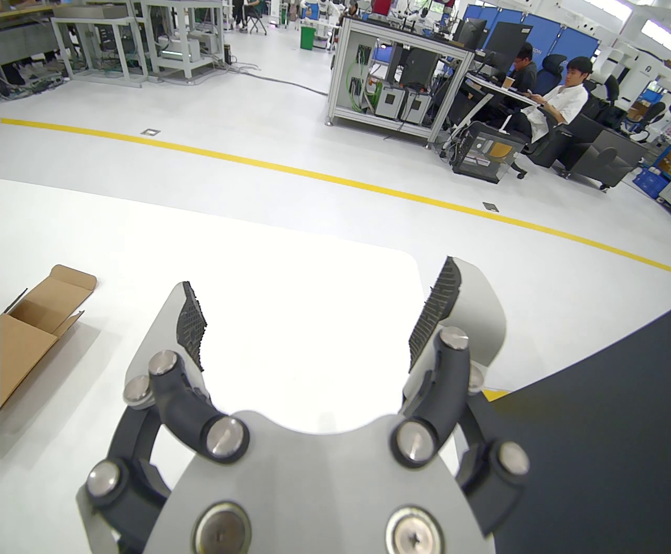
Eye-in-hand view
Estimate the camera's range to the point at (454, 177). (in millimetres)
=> 2324 mm from the camera.
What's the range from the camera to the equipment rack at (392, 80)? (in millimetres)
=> Roughly 2683 mm from the viewpoint.
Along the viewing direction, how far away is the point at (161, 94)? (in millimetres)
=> Its depth is about 2643 mm.
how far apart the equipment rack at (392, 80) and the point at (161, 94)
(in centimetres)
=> Roughly 254 cm.
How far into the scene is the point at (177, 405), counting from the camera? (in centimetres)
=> Estimated at 7 cm.
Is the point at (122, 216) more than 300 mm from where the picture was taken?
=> yes
